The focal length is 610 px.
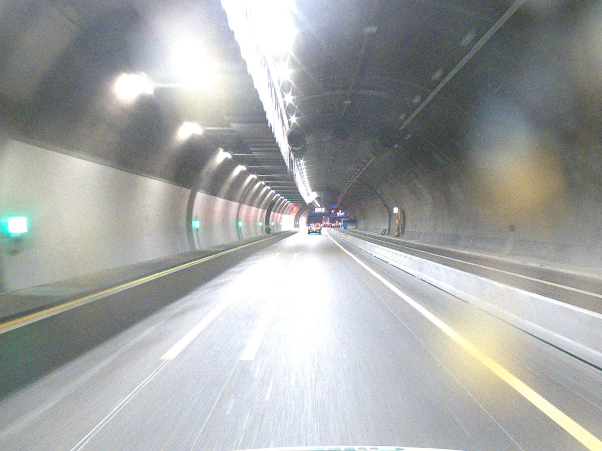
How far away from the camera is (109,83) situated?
594 inches

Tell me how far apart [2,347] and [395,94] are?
86.0 ft

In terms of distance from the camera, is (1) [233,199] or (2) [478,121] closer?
(2) [478,121]

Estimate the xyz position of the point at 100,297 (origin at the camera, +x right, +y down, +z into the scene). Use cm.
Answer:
(-405, 140, 1248)

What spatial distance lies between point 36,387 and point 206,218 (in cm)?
3083

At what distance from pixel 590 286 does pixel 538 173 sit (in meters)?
12.1

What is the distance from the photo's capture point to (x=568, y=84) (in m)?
19.2

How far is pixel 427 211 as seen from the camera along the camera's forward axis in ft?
180

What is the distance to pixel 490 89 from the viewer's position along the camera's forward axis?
24.0 metres

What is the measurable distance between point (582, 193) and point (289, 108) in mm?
16081

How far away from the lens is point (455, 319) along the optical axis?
9893 millimetres

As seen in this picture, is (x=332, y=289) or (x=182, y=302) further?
(x=332, y=289)

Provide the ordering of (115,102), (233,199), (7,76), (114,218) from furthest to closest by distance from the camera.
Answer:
(233,199)
(114,218)
(115,102)
(7,76)

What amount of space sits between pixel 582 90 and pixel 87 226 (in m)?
15.5

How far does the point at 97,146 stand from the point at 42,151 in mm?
2951

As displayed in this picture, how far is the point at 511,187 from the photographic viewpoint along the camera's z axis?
30.6m

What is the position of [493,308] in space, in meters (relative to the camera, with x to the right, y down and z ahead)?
(3.31, 1.36, 10.32)

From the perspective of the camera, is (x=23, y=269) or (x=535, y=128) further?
(x=535, y=128)

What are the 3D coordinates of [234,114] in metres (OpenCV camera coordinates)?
(-2.35, -3.71, 21.47)

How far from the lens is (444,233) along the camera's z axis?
47.4 metres

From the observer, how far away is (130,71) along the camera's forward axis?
15411mm

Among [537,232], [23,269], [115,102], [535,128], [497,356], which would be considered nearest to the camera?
[497,356]

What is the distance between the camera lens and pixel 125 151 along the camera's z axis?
19.1m
